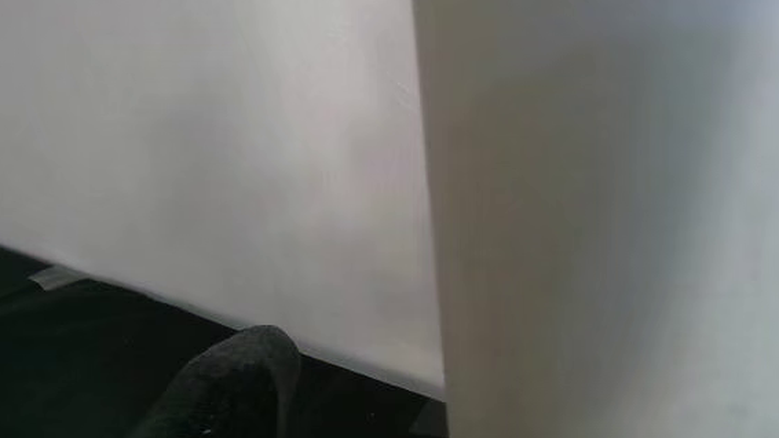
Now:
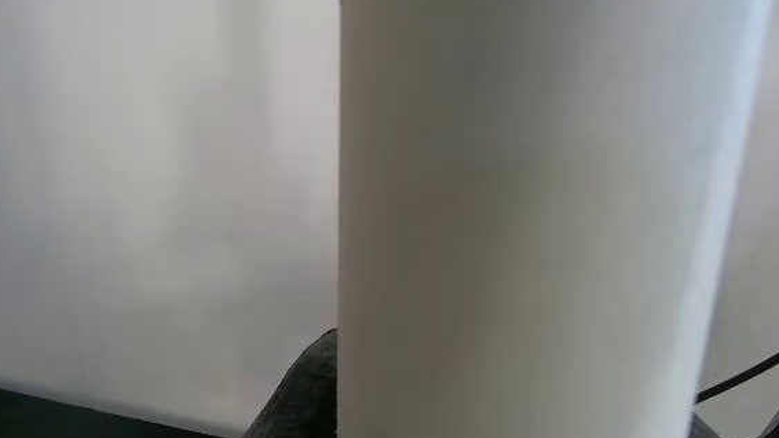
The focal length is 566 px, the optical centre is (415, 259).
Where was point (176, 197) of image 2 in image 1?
[373, 104]
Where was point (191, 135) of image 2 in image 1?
[391, 32]
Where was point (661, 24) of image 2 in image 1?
out of view
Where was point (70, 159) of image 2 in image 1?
[272, 62]
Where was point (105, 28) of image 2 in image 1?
out of view
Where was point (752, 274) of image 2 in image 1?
out of view
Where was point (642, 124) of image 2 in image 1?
out of view
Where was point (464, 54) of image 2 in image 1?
out of view
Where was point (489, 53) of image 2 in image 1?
out of view
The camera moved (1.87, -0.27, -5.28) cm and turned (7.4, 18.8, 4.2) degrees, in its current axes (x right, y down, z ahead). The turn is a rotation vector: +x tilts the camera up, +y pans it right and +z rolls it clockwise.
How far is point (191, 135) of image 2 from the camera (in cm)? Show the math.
Match in image 1: (391, 32)
Lens distortion: small
Without the rotation = (391, 32) rotated by (-7.4, -18.8, -4.2) degrees = (185, 110)
Parallax in y = 110 - 135 = -25 px
Pixels from centre = 110 - 259 = -149 px
Depth = (focal length · move down - pixels from centre · move ahead) / parallax = (566 · (-0.27) - (-149) · (-5.28)) / (-25) = (-152.82 - 786.72) / (-25) = -939.54 / (-25) = 37.6 cm
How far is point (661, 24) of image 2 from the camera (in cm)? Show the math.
Match in image 1: out of view, so can't triangulate
Depth by eye ≈ 5.1 cm
